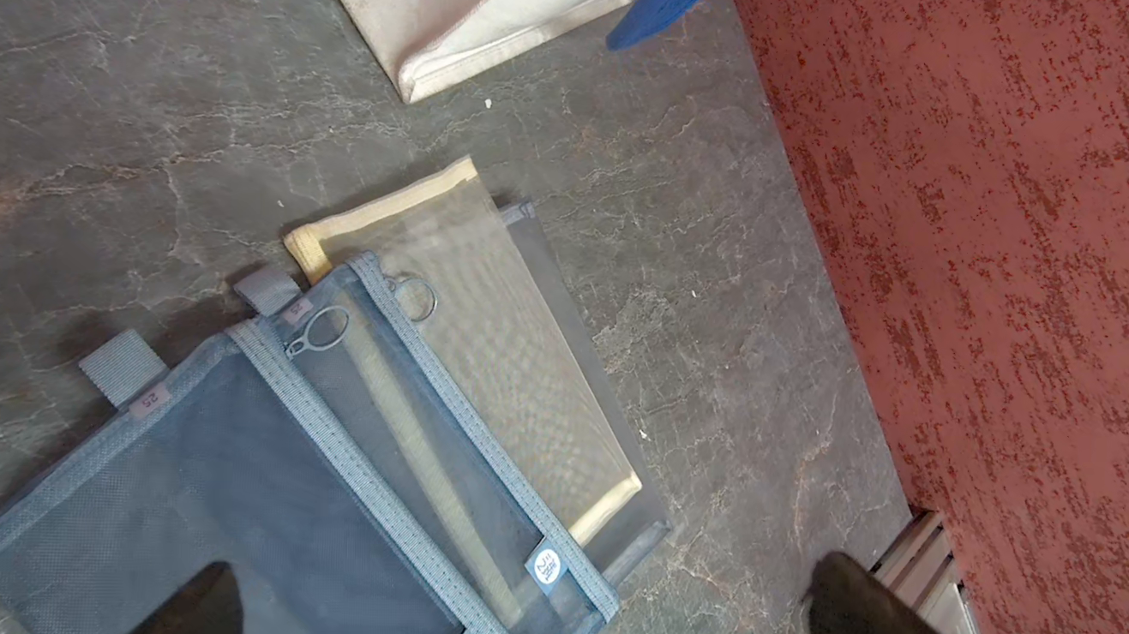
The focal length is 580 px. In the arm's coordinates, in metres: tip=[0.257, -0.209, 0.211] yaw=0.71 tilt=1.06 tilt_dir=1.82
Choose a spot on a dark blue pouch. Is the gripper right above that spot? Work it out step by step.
Dark blue pouch: pixel (209, 516)
Spot straight below the gripper: (229, 559)
Gap right in the image: about -0.010 m
Gap up in the image: about 0.016 m
Image right, in the arm's axes = (cos(yaw), sin(yaw)) = (cos(0.71), sin(0.71)) = (0.758, 0.652)
Image up, in the arm's axes = (-sin(yaw), cos(yaw)) = (-0.652, 0.758)
Move = gap right * image right + gap up * image up = -0.010 * (0.758, 0.652) + 0.016 * (-0.652, 0.758) = (-0.018, 0.006) m
Target = tip + move = (0.257, -0.209) + (-0.018, 0.006) = (0.239, -0.203) m
Distance to move = sqrt((-0.018)^2 + 0.006^2) = 0.019 m
Lined up (within 0.02 m)? 0.019 < 0.02, so yes
